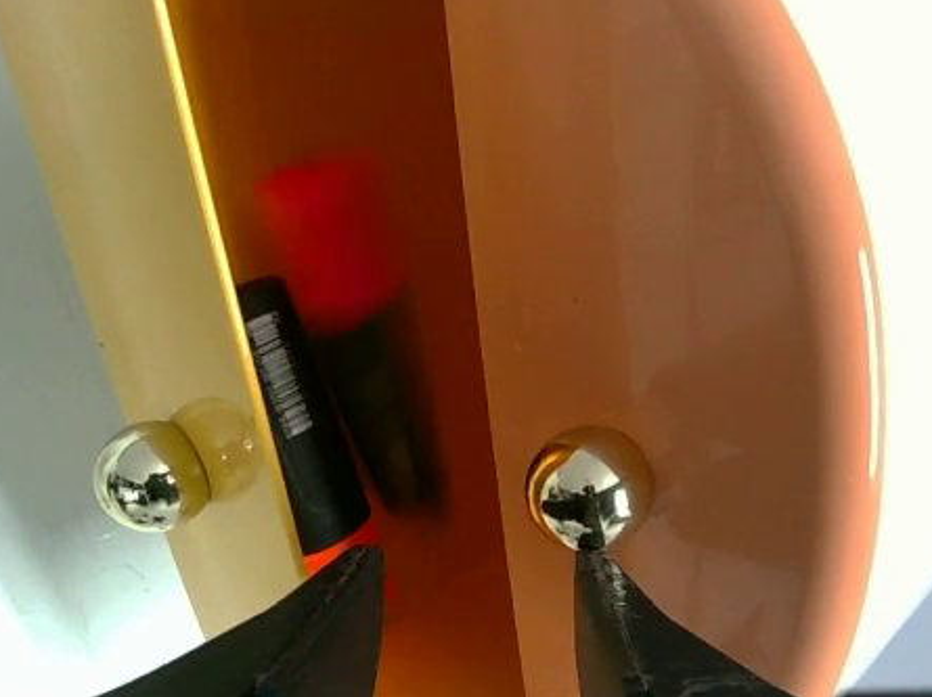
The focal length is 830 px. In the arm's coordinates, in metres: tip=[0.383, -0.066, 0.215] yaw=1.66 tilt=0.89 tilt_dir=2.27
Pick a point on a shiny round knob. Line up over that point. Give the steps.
Shiny round knob: at (589, 480)
Where the gripper would land: (72, 350)
Offset right in the image: about 0.015 m
Offset up in the image: about 0.017 m (measured parallel to the ground, though from here the point appears below the landing spot)
Image right, in the arm's axes = (cos(yaw), sin(yaw)) = (cos(1.66), sin(1.66)) = (-0.089, 0.996)
Image up, in the arm's axes = (-sin(yaw), cos(yaw)) = (-0.996, -0.089)
Move = offset right * image right + offset up * image up = 0.015 * (-0.089, 0.996) + 0.017 * (-0.996, -0.089) = (-0.018, 0.013) m
Goal = tip + move = (0.383, -0.066) + (-0.018, 0.013) = (0.365, -0.053) m
Length of the move = sqrt((-0.018)^2 + 0.013^2) = 0.022 m
Lined up before moving (within 0.02 m)? 0.022 >= 0.02, so no
